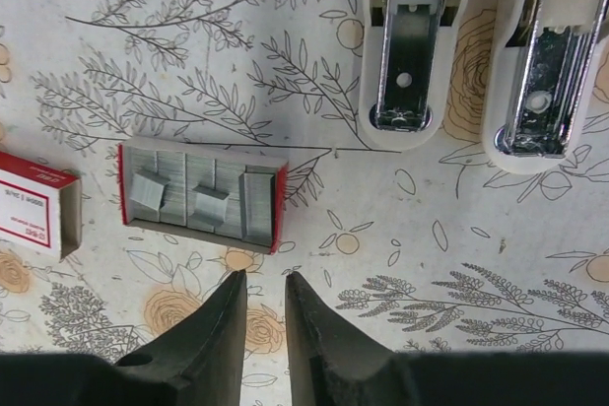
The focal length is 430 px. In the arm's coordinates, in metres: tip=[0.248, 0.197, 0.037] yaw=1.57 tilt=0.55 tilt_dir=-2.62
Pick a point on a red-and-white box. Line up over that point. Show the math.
Red-and-white box: pixel (9, 196)
Going straight down, the gripper lands at: (289, 242)
Error right in the image ≈ -0.127 m
Error up in the image ≈ 0.015 m
Image right, in the arm's axes = (cos(yaw), sin(yaw)) = (cos(1.57), sin(1.57)) = (0.001, 1.000)
Image up, in the arm's axes = (-sin(yaw), cos(yaw)) = (-1.000, 0.001)
Move = error right · image right + error up · image up = -0.127 · (0.001, 1.000) + 0.015 · (-1.000, 0.001) = (-0.015, -0.127) m
Goal = tip + move = (0.248, 0.197) + (-0.015, -0.127) = (0.233, 0.070) m
Length of the move = √((-0.015)² + (-0.127)²) = 0.128 m
Lined up before the move (within 0.02 m)? 0.128 ≥ 0.02, so no
